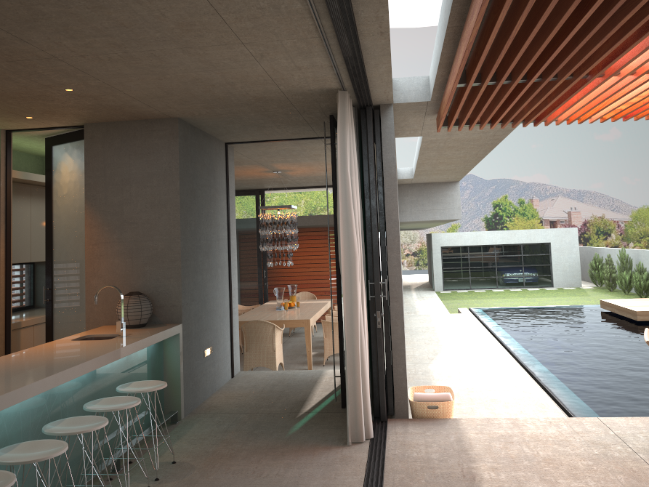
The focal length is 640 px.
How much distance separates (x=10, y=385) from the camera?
12.4ft

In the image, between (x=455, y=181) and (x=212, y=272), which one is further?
(x=455, y=181)

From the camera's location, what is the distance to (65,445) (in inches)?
139

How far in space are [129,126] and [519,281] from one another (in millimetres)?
27092

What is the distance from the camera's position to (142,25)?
3635mm

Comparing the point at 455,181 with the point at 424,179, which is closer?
the point at 424,179

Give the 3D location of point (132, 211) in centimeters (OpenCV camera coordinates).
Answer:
(-193, -33, 644)

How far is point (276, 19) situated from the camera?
3.64 metres

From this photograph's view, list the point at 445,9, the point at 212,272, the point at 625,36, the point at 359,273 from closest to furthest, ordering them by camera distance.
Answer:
the point at 625,36
the point at 445,9
the point at 359,273
the point at 212,272

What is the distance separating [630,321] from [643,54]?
1104cm

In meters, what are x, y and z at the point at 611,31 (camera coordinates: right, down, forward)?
(1.60, -1.18, 3.50)

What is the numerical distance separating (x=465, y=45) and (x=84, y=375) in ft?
11.5

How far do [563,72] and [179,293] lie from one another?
159 inches

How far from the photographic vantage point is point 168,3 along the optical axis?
10.9 feet

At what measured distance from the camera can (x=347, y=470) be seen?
15.8ft

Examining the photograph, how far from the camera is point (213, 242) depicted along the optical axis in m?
7.50

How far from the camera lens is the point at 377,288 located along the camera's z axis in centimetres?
599

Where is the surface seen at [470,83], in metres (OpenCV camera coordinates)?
(1.07, -1.17, 4.60)

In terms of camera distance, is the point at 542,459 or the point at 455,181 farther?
the point at 455,181

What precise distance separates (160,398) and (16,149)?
12.9 ft

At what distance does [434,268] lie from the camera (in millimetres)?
31200

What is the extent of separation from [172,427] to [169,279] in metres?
1.38

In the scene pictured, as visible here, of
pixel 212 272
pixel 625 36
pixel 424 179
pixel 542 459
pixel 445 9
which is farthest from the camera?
pixel 424 179
